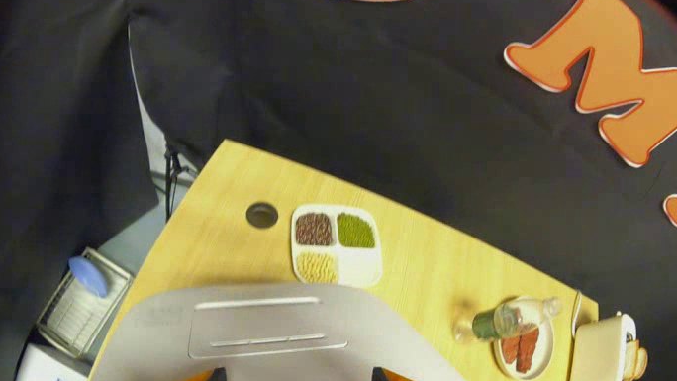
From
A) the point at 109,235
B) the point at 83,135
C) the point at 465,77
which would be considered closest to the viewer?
the point at 465,77

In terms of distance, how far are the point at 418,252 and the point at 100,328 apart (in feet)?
3.47

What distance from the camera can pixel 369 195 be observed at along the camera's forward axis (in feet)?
2.14

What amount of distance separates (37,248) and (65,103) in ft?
1.44

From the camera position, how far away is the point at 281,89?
57.7 cm

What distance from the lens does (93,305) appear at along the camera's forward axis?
801 millimetres

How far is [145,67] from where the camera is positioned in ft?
2.10

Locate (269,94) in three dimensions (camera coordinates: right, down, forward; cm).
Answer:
(-12.9, -22.4, 60.0)

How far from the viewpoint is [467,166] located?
1.713ft

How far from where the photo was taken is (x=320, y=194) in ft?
2.01

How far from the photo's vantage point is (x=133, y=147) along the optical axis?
88.2 centimetres

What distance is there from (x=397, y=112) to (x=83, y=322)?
3.918 feet

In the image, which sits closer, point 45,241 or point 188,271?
point 188,271

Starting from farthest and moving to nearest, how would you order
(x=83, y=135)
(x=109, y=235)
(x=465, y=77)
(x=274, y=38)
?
(x=109, y=235), (x=83, y=135), (x=274, y=38), (x=465, y=77)

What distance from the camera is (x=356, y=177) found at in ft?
2.20

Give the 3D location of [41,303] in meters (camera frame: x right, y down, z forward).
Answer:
(-0.913, 0.335, 0.586)

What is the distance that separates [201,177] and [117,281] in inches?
29.03

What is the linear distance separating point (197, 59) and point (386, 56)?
1.377 ft

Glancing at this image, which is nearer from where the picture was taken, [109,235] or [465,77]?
[465,77]

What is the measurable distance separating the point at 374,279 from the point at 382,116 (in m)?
0.31

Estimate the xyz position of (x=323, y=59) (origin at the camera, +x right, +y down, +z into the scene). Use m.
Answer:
(-0.018, -0.251, 0.489)

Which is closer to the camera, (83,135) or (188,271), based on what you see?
(188,271)

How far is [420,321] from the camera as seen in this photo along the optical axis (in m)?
0.48
